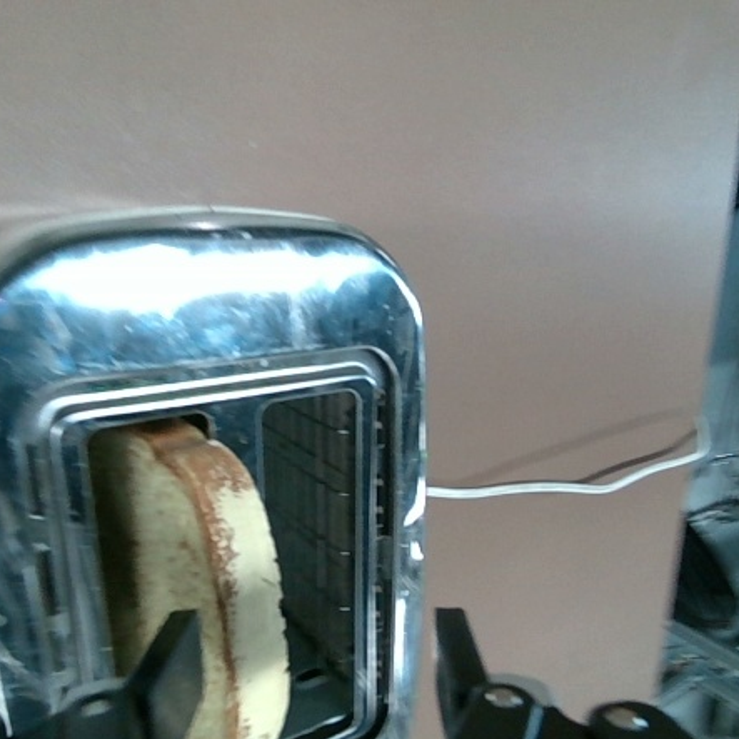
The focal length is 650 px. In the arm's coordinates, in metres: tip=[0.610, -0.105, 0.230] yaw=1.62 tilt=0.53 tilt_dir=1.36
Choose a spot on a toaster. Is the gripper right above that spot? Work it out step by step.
Toaster: pixel (261, 326)
Going straight down, the gripper lands at: (293, 610)
Offset right in the image ≈ 0.009 m (as if seen from straight overhead; perspective puts the point's pixel left of the landing spot)
Offset up in the image ≈ 0.073 m
Image right, in the arm's axes = (cos(yaw), sin(yaw)) = (cos(1.62), sin(1.62)) = (-0.049, 0.999)
Image up, in the arm's axes = (-sin(yaw), cos(yaw)) = (-0.999, -0.049)
Move = offset right × image right + offset up × image up = 0.009 × (-0.049, 0.999) + 0.073 × (-0.999, -0.049) = (-0.073, 0.005) m
Target = tip + move = (0.610, -0.105) + (-0.073, 0.005) = (0.537, -0.100) m
Distance to move = √((-0.073)² + 0.005²) = 0.073 m
Lined up (within 0.02 m)? 0.073 ≥ 0.02, so no
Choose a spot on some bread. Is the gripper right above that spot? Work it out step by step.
Bread: pixel (186, 542)
Going straight down, the gripper lands at: (293, 610)
Offset right in the image ≈ -0.023 m
Offset up in the image ≈ 0.018 m
Image right, in the arm's axes = (cos(yaw), sin(yaw)) = (cos(1.62), sin(1.62)) = (-0.049, 0.999)
Image up, in the arm's axes = (-sin(yaw), cos(yaw)) = (-0.999, -0.049)
Move = offset right × image right + offset up × image up = -0.023 × (-0.049, 0.999) + 0.018 × (-0.999, -0.049) = (-0.017, -0.024) m
Target = tip + move = (0.610, -0.105) + (-0.017, -0.024) = (0.593, -0.129) m
Distance to move = √((-0.017)² + (-0.024)²) = 0.029 m
Lined up (within 0.02 m)? 0.029 ≥ 0.02, so no
